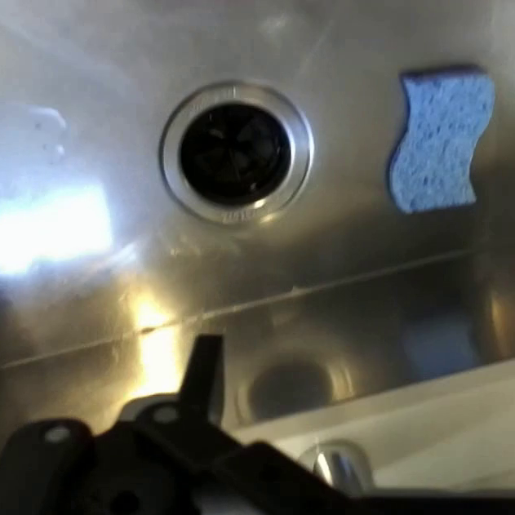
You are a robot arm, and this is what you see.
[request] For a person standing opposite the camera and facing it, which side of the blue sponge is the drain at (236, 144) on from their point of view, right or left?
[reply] right
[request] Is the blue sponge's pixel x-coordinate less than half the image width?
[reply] no
